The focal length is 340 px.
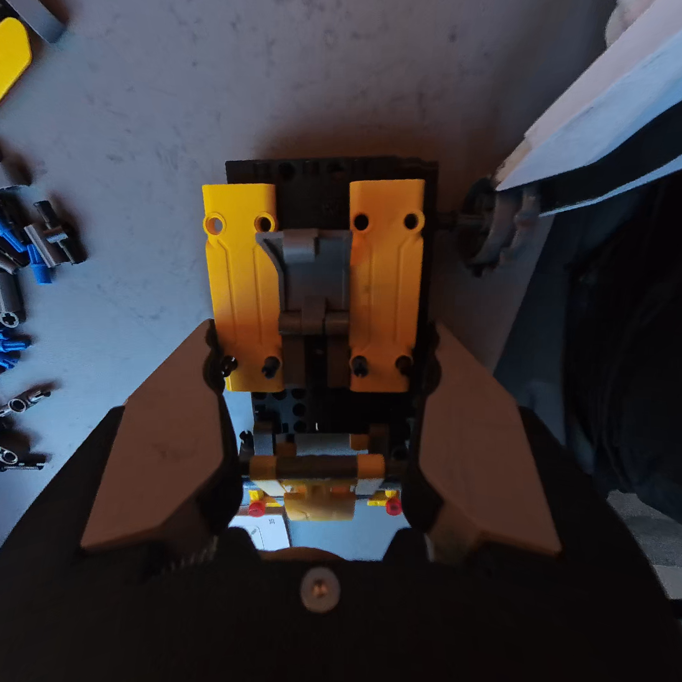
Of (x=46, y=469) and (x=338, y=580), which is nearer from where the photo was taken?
(x=338, y=580)

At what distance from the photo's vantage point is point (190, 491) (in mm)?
64

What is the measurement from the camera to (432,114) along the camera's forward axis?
5.34 inches

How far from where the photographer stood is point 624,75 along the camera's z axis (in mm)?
83

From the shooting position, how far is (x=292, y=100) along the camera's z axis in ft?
0.422

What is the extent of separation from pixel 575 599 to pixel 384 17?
17.1 cm

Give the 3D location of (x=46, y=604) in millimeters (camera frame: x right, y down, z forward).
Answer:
(-45, 40, 47)

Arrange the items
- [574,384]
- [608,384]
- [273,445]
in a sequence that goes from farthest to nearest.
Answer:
1. [574,384]
2. [608,384]
3. [273,445]

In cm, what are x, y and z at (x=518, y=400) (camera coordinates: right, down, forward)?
(13.7, 4.7, 26.7)

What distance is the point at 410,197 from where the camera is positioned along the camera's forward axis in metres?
0.108

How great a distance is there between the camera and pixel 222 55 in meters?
0.122

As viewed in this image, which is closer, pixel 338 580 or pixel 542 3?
pixel 338 580

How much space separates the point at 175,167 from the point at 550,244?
0.231 meters

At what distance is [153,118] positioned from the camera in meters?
0.125

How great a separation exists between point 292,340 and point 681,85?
0.117 metres

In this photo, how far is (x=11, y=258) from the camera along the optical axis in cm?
12.8

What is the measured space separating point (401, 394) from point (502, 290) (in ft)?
0.237

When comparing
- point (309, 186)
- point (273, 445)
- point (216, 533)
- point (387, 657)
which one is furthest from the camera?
point (273, 445)

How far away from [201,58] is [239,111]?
0.020 meters

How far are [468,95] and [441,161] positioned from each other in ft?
0.077

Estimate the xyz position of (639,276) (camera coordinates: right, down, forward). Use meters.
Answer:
(0.192, -0.041, 0.231)

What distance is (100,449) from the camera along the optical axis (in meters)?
0.072
